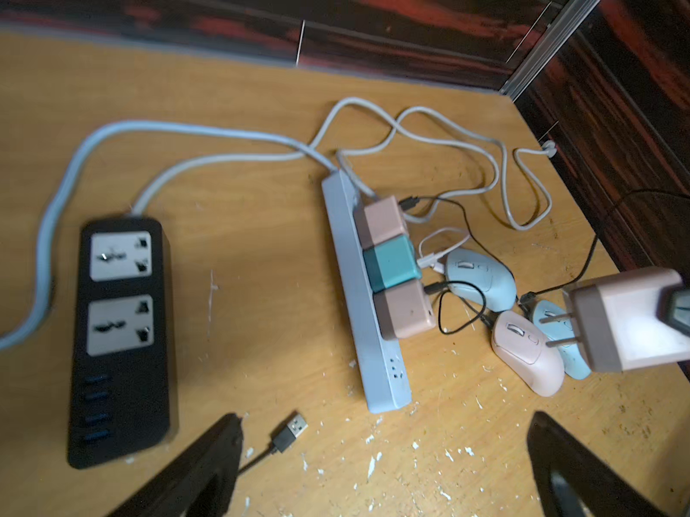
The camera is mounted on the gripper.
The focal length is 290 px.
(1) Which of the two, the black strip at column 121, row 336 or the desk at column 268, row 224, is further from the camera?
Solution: The desk, by depth.
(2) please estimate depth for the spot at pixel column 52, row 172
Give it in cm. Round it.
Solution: The spot at pixel column 52, row 172 sits about 27 centimeters away.
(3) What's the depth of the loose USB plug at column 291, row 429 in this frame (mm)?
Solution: It's roughly 239 millimeters from the lens.
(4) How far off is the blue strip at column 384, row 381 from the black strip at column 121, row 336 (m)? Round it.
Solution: 0.19 meters
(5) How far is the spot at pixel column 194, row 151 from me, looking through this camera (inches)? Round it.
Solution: It's 13 inches away.
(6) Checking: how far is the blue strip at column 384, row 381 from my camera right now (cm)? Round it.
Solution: It's 23 centimeters away.
